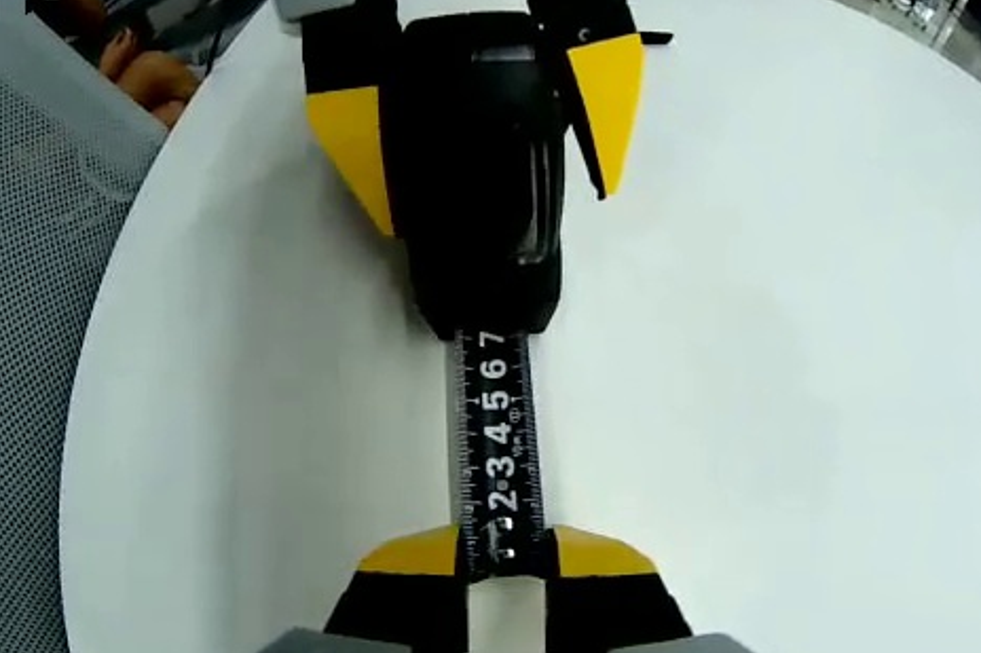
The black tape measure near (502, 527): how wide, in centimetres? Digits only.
2.2
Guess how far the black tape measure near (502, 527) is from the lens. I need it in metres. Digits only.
0.115
